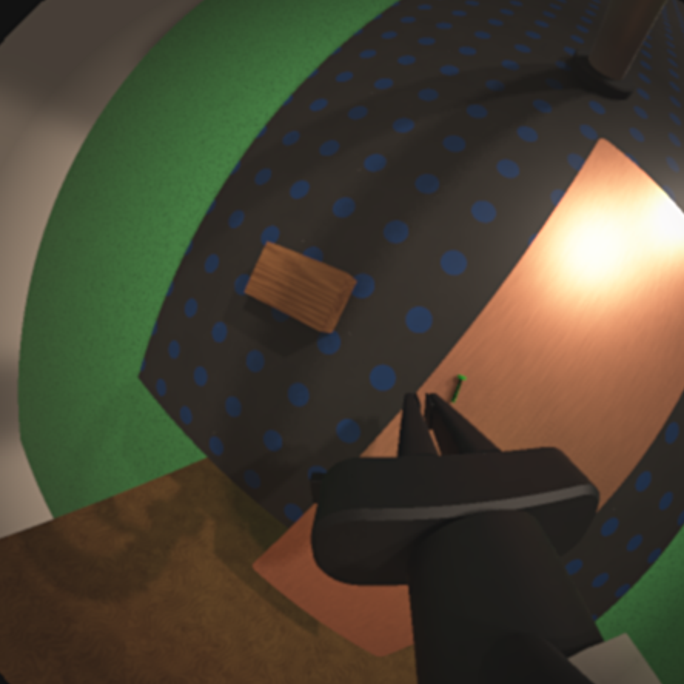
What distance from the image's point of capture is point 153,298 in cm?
125.3

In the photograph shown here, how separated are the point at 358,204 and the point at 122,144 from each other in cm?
270.4

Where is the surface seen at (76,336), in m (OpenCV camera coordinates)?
(-1.976, -0.076, 1.600)

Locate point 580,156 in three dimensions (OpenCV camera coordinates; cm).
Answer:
(23.2, -19.2, 18.9)

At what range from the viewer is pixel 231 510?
564 millimetres

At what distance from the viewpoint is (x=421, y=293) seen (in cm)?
24.0

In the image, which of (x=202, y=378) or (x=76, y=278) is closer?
(x=202, y=378)

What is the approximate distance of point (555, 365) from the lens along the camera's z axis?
20.1 cm

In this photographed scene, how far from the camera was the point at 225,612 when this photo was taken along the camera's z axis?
324 millimetres

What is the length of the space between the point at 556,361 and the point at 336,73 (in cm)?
41.6

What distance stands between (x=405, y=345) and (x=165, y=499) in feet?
1.901

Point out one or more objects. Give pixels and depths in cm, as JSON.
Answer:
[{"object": "block", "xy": [301, 287], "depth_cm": 24.4}]

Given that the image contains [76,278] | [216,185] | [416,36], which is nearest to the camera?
[416,36]

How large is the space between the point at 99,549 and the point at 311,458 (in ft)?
1.438

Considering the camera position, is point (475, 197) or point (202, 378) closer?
point (475, 197)

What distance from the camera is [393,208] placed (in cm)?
24.9

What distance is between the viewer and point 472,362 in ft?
0.736

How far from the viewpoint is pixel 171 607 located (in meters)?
0.279
